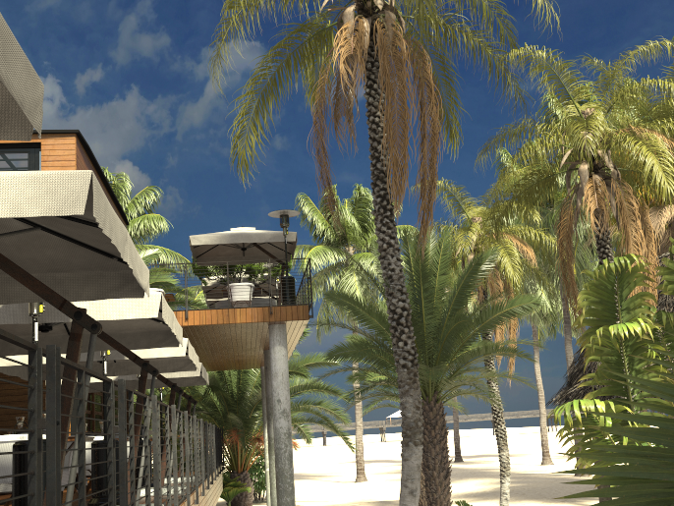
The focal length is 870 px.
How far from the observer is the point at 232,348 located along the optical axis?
22.6 metres

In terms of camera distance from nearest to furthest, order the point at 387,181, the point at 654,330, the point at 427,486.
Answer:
1. the point at 654,330
2. the point at 387,181
3. the point at 427,486

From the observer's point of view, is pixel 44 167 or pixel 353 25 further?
pixel 44 167

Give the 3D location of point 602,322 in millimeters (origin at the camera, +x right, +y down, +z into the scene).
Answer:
(2688, 705, 8716)

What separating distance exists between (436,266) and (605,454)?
15385mm

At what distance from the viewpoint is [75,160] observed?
59.3 ft

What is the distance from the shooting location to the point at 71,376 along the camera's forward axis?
4.95 meters

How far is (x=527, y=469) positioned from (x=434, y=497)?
33345mm

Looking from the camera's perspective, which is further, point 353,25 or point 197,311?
point 197,311

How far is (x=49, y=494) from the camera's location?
2.99 metres

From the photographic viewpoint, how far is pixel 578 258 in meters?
34.7

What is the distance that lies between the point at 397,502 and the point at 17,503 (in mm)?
24876

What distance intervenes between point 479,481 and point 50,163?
26800 millimetres

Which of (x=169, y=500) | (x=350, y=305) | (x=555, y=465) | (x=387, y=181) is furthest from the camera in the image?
(x=555, y=465)

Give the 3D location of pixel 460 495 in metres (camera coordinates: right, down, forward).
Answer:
(4.61, 9.06, 32.25)

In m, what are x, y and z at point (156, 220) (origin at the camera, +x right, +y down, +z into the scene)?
(-8.35, -1.50, 40.75)

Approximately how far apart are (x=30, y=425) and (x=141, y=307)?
428 cm

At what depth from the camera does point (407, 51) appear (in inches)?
598

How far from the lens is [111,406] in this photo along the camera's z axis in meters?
4.76

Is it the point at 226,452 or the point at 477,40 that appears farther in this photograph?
the point at 226,452

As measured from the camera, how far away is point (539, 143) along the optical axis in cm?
1660

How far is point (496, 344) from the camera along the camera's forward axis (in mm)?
16766

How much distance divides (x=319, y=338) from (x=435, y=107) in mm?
32586
